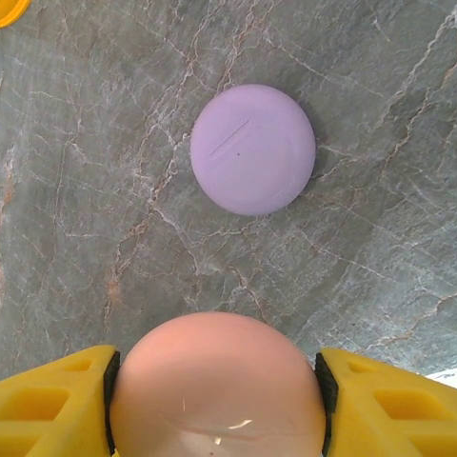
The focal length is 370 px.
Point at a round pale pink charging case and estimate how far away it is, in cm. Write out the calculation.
Location: (253, 147)
Edges: (253, 85), (253, 215)
Span in the image = 215 - 85 = 130 px
Real span ≈ 4.8 cm
Depth = focal length × real span / span in the image = 370 × 4.8 / 130 = 13.7 cm
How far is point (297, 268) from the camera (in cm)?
15.8
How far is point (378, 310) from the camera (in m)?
0.146
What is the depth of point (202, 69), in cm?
15.8
